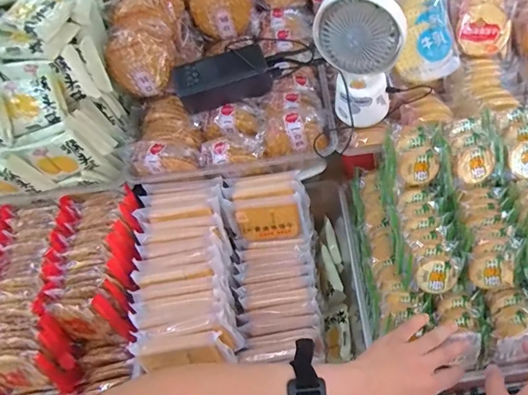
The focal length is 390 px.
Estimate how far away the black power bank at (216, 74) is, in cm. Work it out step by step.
Edge pixels: (175, 93), (269, 66)
True size ~ 14.1 cm
Apparent size = sqrt((269 - 175)**2 + (93 - 66)**2) = 98 px
Depth = focal length * true size / apparent size = 390 * 14.1 / 98 = 56.1 cm
